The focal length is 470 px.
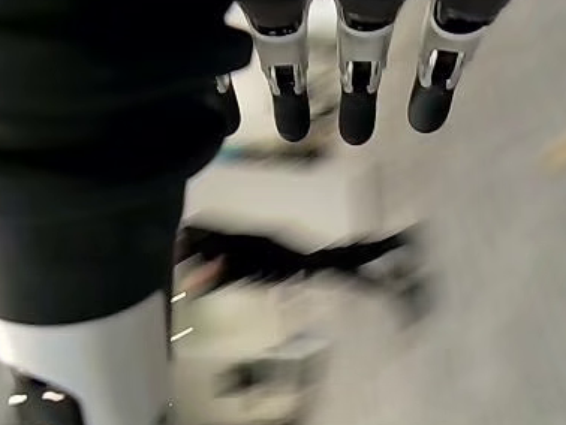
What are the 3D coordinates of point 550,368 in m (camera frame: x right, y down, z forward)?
(0.683, 0.399, 1.146)

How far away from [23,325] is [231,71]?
0.179 feet

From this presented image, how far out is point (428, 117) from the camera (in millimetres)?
174

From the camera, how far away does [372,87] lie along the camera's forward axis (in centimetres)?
17.0

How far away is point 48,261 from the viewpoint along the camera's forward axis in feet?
0.222

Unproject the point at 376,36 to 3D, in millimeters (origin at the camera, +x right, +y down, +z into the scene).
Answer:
(22, -40, 111)

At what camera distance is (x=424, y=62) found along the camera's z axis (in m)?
0.113

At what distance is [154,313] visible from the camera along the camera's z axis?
85 millimetres

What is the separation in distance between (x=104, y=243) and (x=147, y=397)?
4.9 cm

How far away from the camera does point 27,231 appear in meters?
0.063

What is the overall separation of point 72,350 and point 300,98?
11.0 centimetres

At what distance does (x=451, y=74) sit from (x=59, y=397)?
122 mm

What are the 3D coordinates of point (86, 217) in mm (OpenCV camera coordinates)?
(-25, 1, 63)

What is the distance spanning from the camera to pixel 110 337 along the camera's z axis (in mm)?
84

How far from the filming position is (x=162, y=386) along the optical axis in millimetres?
103

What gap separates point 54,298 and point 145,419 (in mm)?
47

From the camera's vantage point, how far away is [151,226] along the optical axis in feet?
0.227
